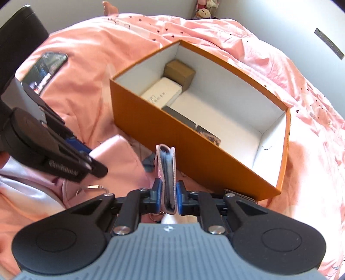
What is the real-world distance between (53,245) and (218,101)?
16.47 inches

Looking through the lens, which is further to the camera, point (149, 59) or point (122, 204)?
point (149, 59)

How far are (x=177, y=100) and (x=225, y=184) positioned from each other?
8.90 inches

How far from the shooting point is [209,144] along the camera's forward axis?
195 mm

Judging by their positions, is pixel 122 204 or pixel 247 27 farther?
pixel 247 27

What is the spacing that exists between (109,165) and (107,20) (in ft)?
1.651

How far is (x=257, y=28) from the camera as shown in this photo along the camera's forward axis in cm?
135.9

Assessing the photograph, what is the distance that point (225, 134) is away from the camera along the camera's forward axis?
1.165 ft

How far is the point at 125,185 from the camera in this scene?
210 millimetres

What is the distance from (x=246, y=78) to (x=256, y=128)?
0.142 metres

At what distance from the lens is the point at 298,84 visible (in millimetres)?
519

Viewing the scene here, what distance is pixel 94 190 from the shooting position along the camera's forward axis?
0.182 m

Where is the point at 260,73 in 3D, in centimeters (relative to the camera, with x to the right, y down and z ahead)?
(38.2, -30.5, 55.3)

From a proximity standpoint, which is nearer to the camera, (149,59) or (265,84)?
(149,59)

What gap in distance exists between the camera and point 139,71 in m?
0.270

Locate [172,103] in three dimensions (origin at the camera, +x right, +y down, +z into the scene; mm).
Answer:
(6, -96, 364)

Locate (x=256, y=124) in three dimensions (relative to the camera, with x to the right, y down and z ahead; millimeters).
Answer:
(223, -54, 370)

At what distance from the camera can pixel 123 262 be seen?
0.130ft

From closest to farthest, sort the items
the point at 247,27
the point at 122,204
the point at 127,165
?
the point at 122,204, the point at 127,165, the point at 247,27

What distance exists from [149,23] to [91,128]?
0.509 meters

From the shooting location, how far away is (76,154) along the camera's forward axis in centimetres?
11.7

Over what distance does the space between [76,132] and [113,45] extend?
230 millimetres

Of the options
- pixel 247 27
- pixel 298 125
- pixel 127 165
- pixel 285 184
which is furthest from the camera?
pixel 247 27
